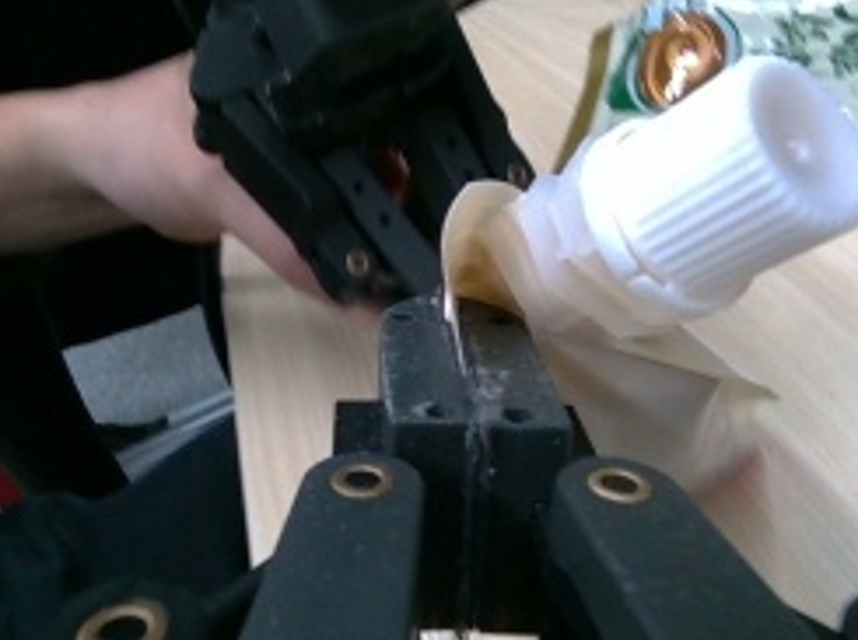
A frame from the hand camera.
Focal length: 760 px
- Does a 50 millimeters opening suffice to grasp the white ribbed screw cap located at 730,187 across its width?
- Yes.
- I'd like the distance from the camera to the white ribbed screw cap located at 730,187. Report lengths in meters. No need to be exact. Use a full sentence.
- The camera is separated from the white ribbed screw cap located at 730,187 by 0.08 meters.
